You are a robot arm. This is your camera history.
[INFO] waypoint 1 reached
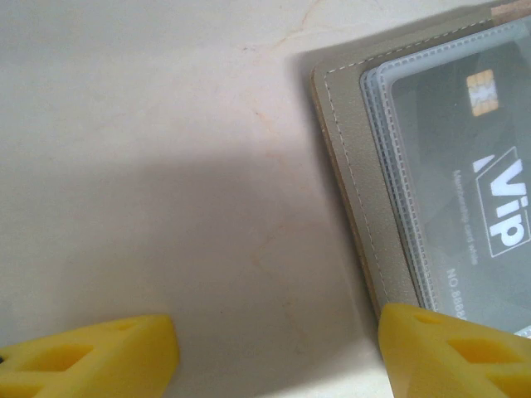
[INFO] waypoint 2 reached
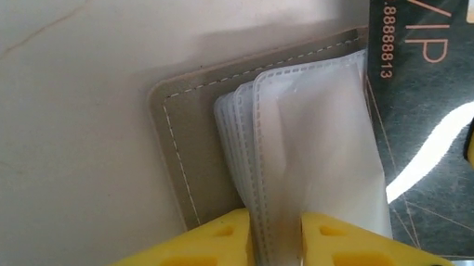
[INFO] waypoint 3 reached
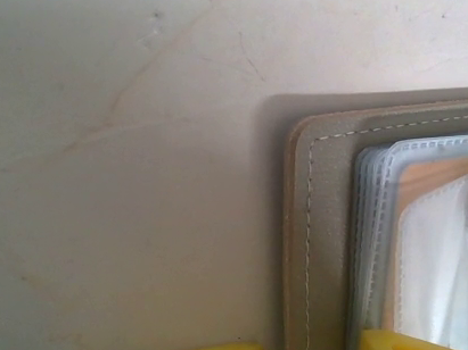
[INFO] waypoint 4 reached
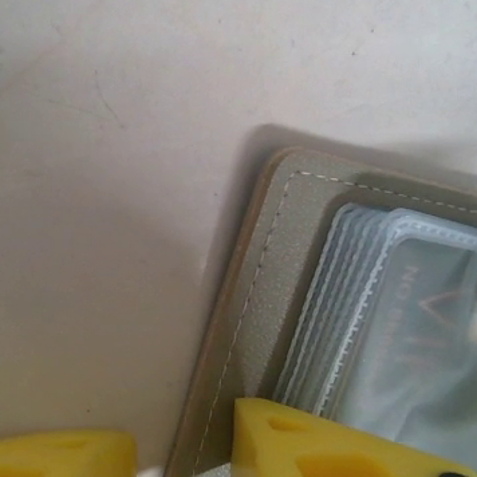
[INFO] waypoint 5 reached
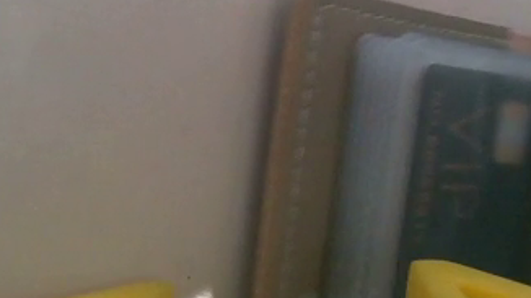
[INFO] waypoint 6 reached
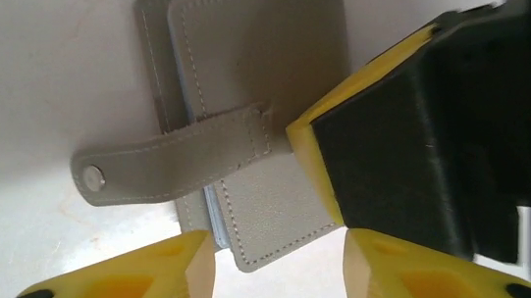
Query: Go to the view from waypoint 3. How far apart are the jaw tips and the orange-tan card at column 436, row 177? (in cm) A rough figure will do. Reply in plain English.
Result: Estimated at 4 cm.
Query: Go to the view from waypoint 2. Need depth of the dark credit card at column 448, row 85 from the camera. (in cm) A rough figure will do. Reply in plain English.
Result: Its depth is about 9 cm.
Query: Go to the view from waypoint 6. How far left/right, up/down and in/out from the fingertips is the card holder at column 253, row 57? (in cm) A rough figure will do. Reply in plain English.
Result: Estimate: 1 cm to the left, 2 cm up and 7 cm forward.
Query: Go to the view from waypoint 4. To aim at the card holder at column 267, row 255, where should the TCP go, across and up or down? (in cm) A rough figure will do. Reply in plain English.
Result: Translate 2 cm to the right and 3 cm up.
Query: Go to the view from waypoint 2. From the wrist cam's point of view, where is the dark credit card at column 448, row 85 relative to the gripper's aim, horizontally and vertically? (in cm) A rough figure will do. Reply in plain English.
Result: 4 cm to the right and 4 cm up.
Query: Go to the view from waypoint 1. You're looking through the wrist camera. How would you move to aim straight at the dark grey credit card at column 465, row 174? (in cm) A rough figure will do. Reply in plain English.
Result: Roughly 5 cm to the right and 4 cm up.
